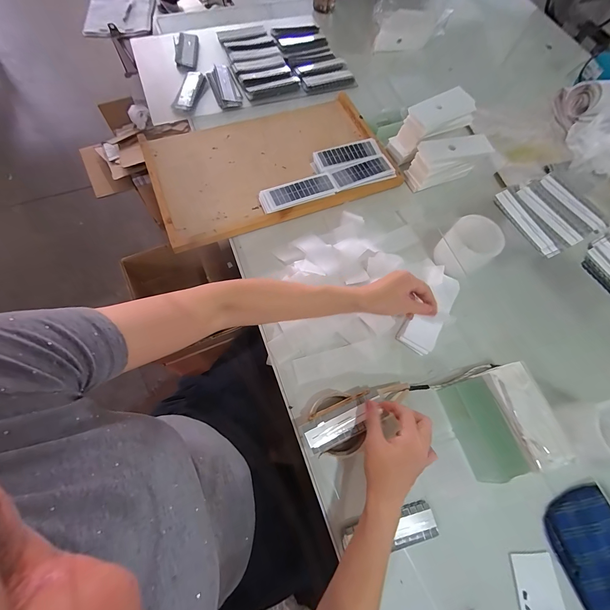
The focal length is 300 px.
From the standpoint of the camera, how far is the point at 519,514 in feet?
1.426

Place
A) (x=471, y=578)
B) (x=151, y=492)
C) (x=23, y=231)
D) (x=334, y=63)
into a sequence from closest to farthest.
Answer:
(x=151, y=492) → (x=471, y=578) → (x=334, y=63) → (x=23, y=231)

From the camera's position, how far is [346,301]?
42.5cm

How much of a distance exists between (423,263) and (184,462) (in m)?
0.520

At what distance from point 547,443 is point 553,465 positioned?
2.8cm

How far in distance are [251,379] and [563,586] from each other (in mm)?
572

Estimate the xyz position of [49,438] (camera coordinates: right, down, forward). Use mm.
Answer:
(-173, 91, 202)

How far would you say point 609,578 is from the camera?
0.409 metres

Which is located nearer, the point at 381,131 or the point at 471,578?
the point at 471,578

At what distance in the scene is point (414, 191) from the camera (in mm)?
660

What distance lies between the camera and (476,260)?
535mm

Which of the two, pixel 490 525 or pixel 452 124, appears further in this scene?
pixel 452 124

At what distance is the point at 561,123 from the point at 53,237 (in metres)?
2.155

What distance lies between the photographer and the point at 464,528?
430mm

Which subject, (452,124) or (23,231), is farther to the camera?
(23,231)

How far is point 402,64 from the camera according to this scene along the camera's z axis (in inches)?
36.46

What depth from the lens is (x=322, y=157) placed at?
2.126 ft

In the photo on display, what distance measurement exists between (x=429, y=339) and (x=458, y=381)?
0.261ft

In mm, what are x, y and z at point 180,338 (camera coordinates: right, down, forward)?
(-140, 37, 334)

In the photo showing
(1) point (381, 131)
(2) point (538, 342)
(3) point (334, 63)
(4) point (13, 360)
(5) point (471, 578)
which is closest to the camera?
(4) point (13, 360)

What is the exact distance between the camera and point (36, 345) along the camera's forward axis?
0.692ft

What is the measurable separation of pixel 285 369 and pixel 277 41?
36.85 inches

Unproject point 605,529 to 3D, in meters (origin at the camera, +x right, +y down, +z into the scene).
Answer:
(0.433, 0.323, 0.429)
